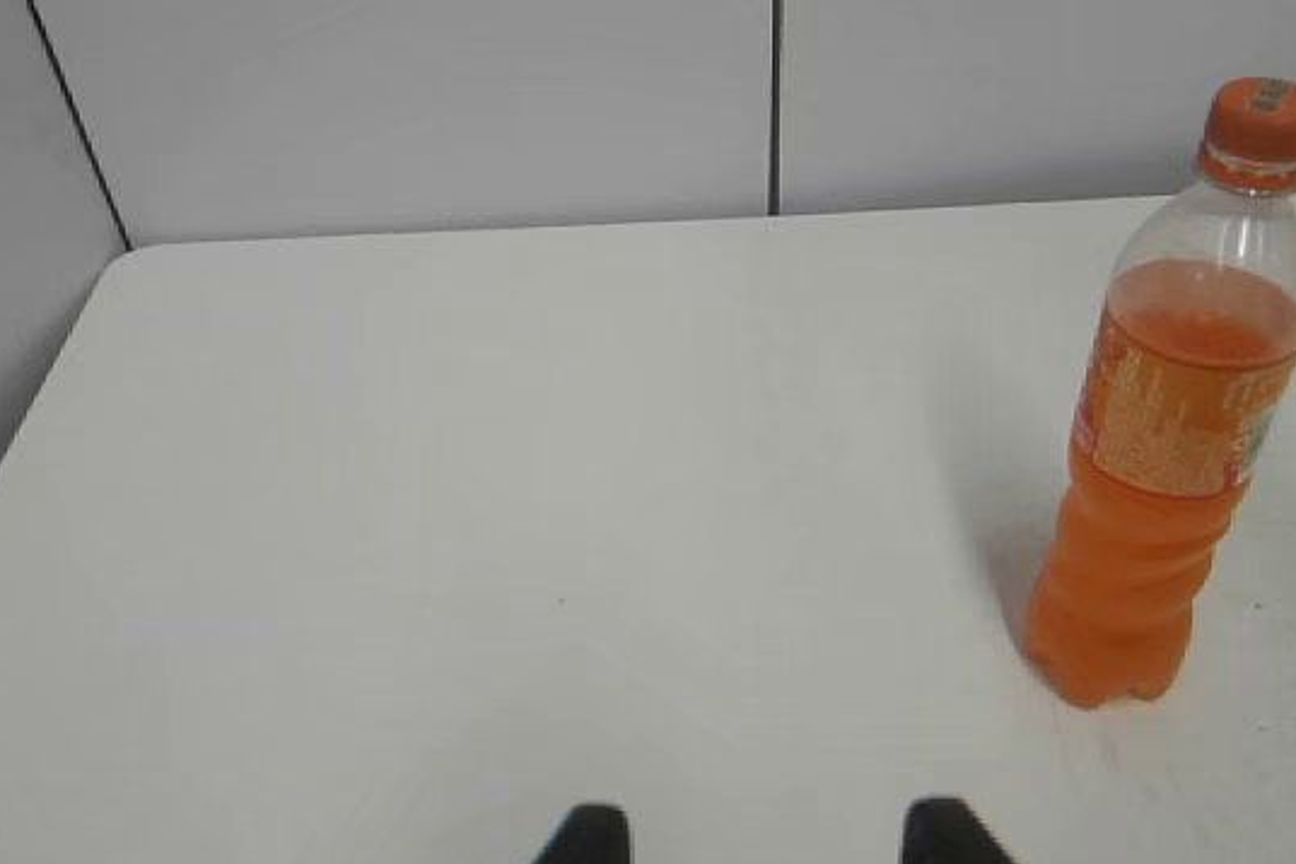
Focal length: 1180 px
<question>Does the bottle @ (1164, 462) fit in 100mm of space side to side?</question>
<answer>Yes.</answer>
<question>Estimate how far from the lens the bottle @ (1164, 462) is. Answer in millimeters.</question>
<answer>382mm.</answer>
